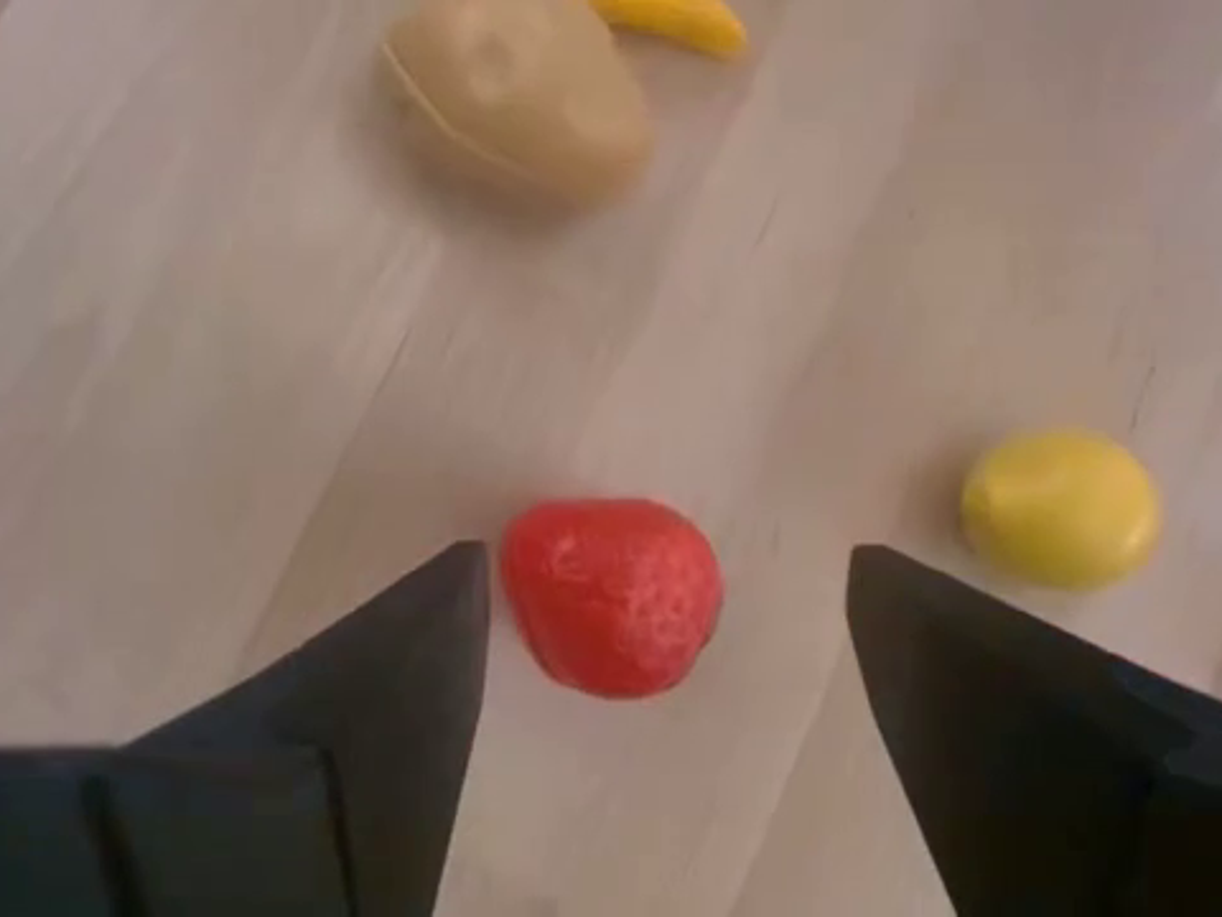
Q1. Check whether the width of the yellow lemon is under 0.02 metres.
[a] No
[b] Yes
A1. a

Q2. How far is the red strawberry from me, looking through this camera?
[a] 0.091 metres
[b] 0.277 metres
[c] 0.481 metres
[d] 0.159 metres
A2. d

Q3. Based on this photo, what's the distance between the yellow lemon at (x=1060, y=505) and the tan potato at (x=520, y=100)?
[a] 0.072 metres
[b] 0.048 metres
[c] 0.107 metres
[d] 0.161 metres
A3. d

